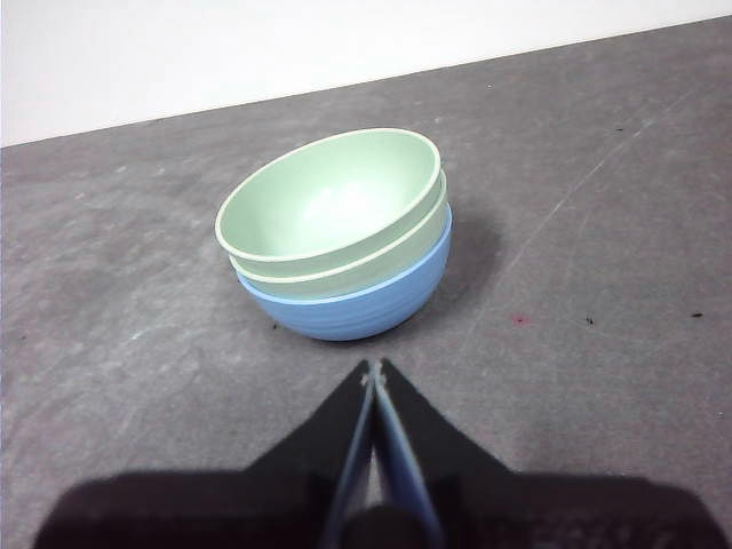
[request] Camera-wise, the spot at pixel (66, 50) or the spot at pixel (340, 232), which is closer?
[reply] the spot at pixel (340, 232)
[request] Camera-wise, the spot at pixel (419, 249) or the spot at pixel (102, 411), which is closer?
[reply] the spot at pixel (419, 249)
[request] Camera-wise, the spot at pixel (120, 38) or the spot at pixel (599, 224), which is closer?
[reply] the spot at pixel (599, 224)
